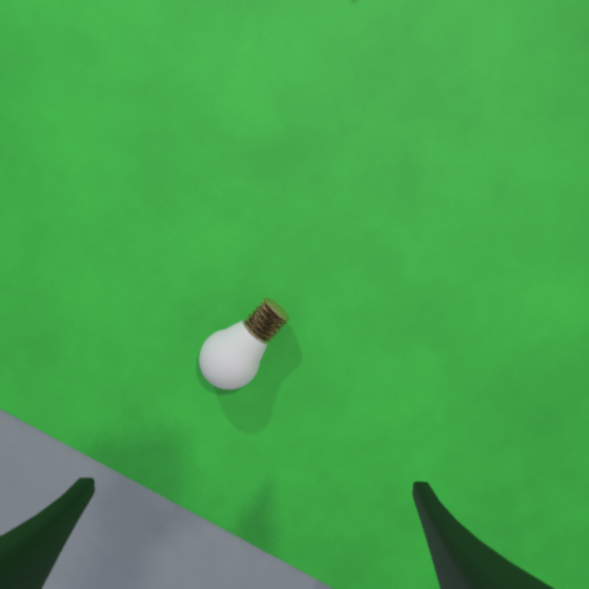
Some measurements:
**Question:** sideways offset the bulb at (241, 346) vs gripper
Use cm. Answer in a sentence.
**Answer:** For the fingers to line up with the bulb at (241, 346), the hand should shift 1.7cm to the left.

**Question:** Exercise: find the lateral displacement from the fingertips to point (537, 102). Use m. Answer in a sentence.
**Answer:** The off-center distance of point (537, 102) from the gripper centerline is 0.124m to the right.

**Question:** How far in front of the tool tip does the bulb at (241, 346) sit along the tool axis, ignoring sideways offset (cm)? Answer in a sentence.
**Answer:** Along the tool axis, the bulb at (241, 346) sits beyond the tool tip by 13.5cm.

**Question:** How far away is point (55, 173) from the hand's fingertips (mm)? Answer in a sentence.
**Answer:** The gap from the gripper tips to point (55, 173) is around 212mm.

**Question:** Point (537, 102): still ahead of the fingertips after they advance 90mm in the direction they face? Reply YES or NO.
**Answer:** YES

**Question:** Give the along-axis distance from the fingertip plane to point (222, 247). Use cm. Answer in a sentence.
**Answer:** In the gripper's forward direction, the gap from the tips to point (222, 247) measures 16.2cm.

